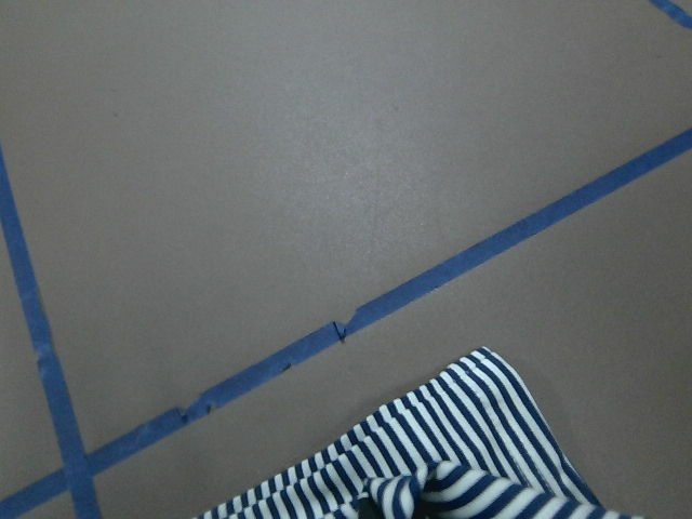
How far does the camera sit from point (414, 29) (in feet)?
1.03

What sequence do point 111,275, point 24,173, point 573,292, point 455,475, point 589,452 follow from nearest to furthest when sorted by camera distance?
point 455,475, point 589,452, point 573,292, point 111,275, point 24,173

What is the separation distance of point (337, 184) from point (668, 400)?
17.9cm

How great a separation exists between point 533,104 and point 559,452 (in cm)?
18.3

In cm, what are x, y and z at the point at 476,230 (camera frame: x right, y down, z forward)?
(6.4, -1.3, 24.7)

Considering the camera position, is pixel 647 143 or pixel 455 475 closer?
pixel 455 475

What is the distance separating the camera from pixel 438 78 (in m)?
0.29

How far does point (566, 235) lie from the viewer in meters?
0.24

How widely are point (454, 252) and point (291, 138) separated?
0.370 ft

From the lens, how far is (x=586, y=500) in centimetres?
18.8

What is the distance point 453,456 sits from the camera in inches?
7.72

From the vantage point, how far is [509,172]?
260mm

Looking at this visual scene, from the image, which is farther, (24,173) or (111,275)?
(24,173)

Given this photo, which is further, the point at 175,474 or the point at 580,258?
the point at 580,258

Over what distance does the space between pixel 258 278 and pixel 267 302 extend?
0.045 feet

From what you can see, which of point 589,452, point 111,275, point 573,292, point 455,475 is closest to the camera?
point 455,475

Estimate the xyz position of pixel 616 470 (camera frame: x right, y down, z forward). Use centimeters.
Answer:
(10.5, 8.3, 19.5)

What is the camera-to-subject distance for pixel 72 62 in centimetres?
32.7

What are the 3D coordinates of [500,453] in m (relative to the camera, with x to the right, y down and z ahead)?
(0.060, 0.077, 0.196)

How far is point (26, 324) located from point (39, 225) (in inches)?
2.27

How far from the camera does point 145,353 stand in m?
0.23

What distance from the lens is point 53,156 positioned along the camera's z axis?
0.957 ft

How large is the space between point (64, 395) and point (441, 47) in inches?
10.94
